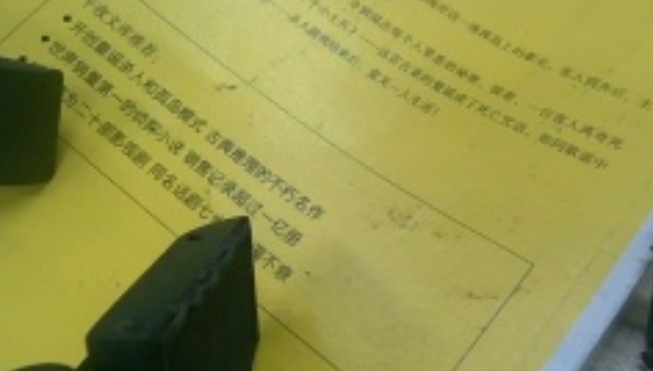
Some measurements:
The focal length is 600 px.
How far back from the lens is the point at (x=455, y=109)? Measure in metres. Roughly is fine. 0.12 m
Estimate how far from the lens the point at (x=228, y=29) is. Measure in metres. Roughly is fine. 0.14 m
Given 0.17 m, is the point at (x=123, y=181) nearer the camera than that? yep
quick q: the point at (x=20, y=125) under 0.06 m from the cam? nope
